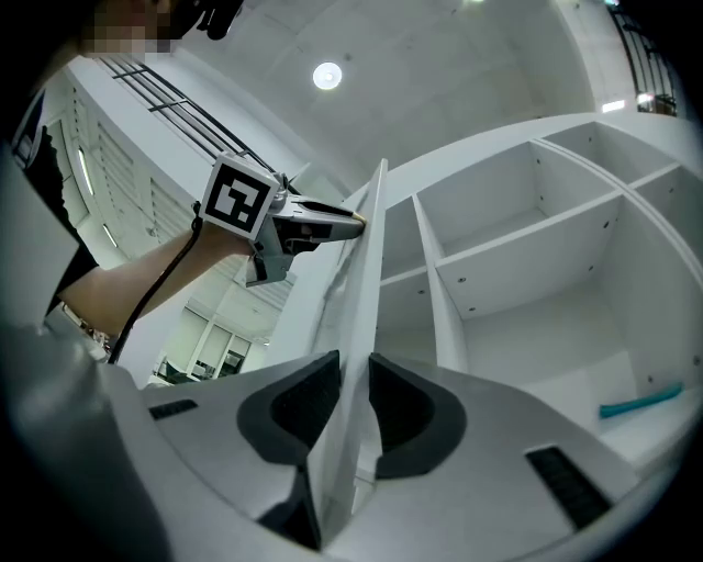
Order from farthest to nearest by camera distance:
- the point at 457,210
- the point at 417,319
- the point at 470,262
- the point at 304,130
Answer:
the point at 304,130 → the point at 457,210 → the point at 417,319 → the point at 470,262

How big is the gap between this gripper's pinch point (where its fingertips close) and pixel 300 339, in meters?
0.964

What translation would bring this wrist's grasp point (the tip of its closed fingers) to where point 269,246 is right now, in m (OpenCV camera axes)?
(-0.089, -0.085, 0.068)

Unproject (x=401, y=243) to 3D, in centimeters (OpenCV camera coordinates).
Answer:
(18.1, -12.4, 62.3)

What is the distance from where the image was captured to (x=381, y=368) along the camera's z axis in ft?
0.309

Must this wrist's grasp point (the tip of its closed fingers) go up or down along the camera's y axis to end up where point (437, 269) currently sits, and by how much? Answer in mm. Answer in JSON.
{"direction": "up", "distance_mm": 63}

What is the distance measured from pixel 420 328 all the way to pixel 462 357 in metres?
0.192

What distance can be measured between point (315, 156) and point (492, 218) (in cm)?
386.1

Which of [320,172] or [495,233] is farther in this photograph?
[320,172]

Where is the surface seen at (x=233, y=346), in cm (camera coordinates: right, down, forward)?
(-445.1, 261.9, 504.3)

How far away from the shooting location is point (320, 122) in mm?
2884

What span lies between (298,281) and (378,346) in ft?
4.483

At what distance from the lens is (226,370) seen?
4588 millimetres

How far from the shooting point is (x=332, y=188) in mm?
3731

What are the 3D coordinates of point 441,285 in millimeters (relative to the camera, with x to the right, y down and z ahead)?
(145, 18, 260)

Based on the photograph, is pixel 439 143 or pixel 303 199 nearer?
pixel 303 199

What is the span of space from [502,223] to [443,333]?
534 millimetres

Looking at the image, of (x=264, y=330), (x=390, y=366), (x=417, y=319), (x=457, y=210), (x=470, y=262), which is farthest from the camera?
(x=264, y=330)

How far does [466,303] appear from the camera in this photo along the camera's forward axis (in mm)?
330

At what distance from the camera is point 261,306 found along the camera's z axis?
3.142m

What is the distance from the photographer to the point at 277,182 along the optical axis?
13.3 cm

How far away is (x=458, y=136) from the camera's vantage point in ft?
9.405

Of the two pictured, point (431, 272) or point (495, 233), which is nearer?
point (431, 272)

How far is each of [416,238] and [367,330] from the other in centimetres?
54.4

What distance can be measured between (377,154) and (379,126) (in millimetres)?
655

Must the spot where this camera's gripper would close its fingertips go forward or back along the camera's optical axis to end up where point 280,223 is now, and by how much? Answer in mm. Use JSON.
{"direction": "forward", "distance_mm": 66}

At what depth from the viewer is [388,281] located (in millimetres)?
334
